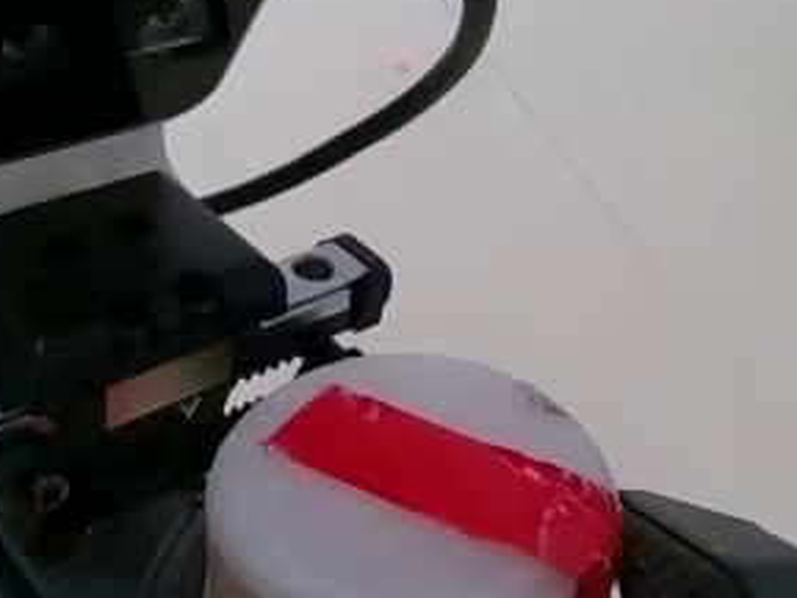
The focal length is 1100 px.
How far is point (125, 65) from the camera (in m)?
0.123
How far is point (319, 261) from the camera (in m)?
0.157
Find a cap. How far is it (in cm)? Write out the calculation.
Position in the image: (402, 508)
Endpoints: (212, 566), (607, 576)
Size in pixels = sqrt((607 - 212)^2 + (576 - 566)^2) = 395 px
Real size: about 3.3 cm
Depth = focal length * real size / size in pixels = 1100 * 3.3 / 395 = 9.2 cm
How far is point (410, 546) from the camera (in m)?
0.093
